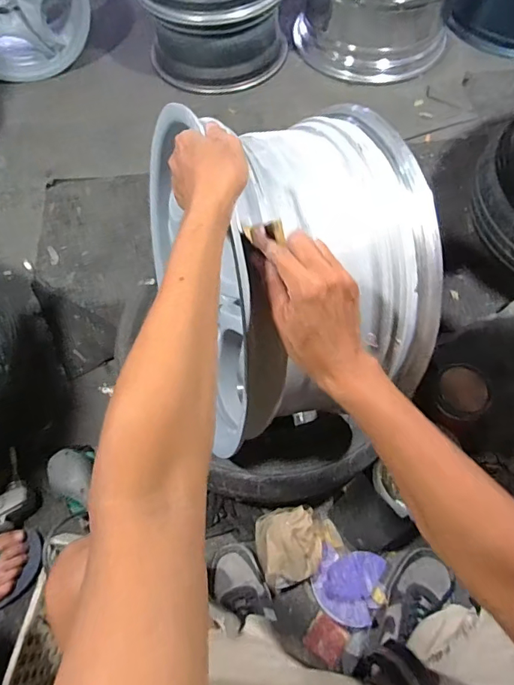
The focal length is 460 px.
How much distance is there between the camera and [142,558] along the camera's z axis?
0.25 meters

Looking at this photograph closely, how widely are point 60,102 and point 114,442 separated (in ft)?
4.18

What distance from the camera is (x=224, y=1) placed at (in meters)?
1.23

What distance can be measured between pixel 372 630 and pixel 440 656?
272 mm

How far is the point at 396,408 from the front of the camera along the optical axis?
39.5 centimetres

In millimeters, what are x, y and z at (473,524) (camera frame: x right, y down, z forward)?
(170, 142, 360)

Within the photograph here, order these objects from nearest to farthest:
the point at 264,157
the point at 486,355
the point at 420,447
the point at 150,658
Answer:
the point at 150,658 < the point at 420,447 < the point at 264,157 < the point at 486,355

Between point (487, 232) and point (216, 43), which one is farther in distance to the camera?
point (216, 43)

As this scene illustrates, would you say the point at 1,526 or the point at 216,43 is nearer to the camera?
the point at 1,526

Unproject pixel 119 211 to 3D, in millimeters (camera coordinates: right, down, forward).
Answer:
(-345, -328, 1153)

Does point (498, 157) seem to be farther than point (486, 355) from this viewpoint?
Yes

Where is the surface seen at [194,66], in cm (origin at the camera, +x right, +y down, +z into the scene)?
(-18.3, -80.6, 134.4)

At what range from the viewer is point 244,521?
32.37 inches

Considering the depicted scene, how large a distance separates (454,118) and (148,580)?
1393mm

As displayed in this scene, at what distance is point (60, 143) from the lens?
1.21 metres

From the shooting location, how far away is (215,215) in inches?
14.66

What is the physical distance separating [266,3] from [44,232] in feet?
2.83

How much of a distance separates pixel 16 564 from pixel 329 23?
1.52 meters

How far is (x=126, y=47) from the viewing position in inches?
59.46

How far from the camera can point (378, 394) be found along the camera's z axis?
0.40 meters

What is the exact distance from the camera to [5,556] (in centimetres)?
78.7

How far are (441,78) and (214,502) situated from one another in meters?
1.29

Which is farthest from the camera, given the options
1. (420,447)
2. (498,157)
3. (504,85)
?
(504,85)
